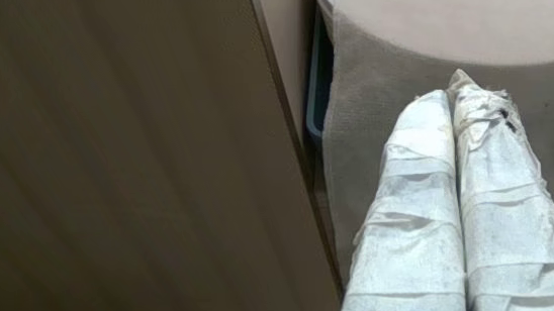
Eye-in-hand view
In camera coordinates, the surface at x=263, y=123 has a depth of thirty-six centimetres.
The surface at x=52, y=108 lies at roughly thirty-seven centimetres from the camera.
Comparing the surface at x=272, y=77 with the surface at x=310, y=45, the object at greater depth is the surface at x=310, y=45.
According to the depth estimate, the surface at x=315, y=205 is forty-one centimetres from the camera.
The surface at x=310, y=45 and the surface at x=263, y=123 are ten centimetres apart.
